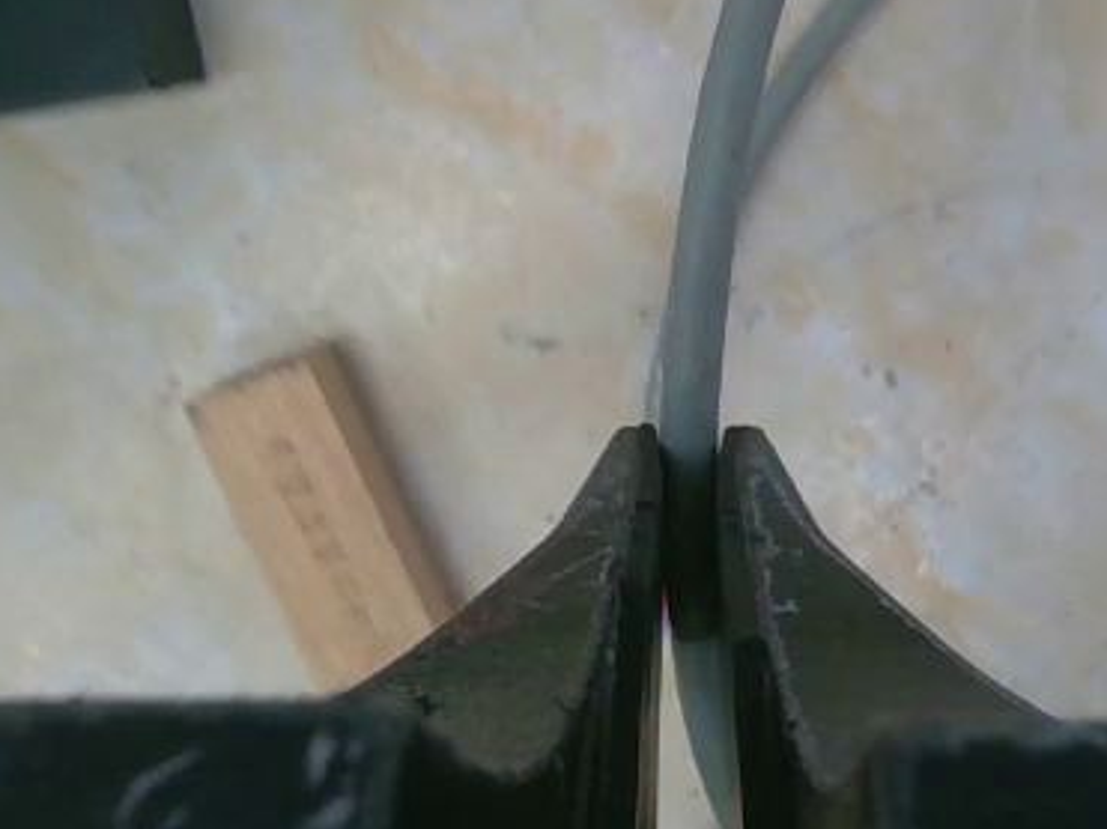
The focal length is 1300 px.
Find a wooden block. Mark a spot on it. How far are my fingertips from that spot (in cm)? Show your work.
Where the fingertips would meet: pixel (697, 450), depth ≈ 14.9 cm
Wooden block: pixel (287, 439), depth ≈ 22.7 cm
Forward = object depth - fingertip depth = 22.7 - 14.9 = 7.8 cm
Right of the fingertips ≈ -7.4 cm
Down from the fingertips ≈ 0.9 cm
Total distance = sqrt(forward^2 + right^2 + down^2) = sqrt(7.8^2 + (-7.4)^2 + 0.9^2) = 10.8 cm
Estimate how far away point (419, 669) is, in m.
0.08
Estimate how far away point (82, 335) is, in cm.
23.8
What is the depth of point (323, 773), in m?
0.03
